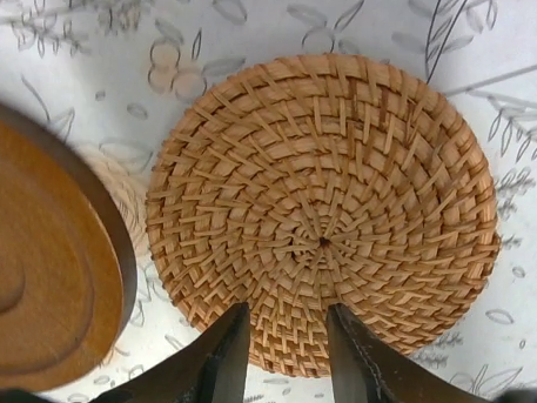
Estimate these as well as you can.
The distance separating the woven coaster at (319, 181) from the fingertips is 4.5 cm.
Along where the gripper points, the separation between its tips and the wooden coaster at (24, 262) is 1.1 cm.
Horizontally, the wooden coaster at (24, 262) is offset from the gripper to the left.
